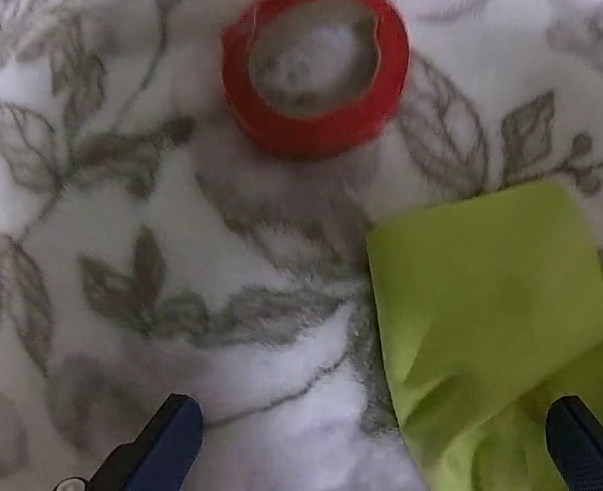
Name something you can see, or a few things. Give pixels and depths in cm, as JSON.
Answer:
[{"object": "floral blanket", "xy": [248, 358], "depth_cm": 11.7}, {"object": "red tape roll", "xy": [315, 69], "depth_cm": 12.5}]

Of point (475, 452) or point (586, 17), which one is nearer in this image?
point (475, 452)

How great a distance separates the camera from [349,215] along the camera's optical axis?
0.120m

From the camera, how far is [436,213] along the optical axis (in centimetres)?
11.1

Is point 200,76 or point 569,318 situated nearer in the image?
point 569,318

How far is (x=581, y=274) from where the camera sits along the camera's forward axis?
0.103m

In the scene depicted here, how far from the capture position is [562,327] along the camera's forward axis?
0.323 ft

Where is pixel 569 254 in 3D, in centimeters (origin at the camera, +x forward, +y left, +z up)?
(10.6, -7.6, -0.1)

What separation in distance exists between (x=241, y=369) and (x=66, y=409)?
0.215ft

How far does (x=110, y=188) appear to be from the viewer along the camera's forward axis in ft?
0.419

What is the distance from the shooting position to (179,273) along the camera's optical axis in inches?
4.80

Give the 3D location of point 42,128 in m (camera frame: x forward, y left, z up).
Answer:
(0.134, 0.098, 0.044)

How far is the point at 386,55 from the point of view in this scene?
0.111 m

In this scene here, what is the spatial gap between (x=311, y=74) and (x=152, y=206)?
63 millimetres

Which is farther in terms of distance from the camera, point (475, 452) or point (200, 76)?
point (200, 76)

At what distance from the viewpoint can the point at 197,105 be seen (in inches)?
5.05

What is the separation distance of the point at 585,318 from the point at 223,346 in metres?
0.103

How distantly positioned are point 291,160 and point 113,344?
77mm
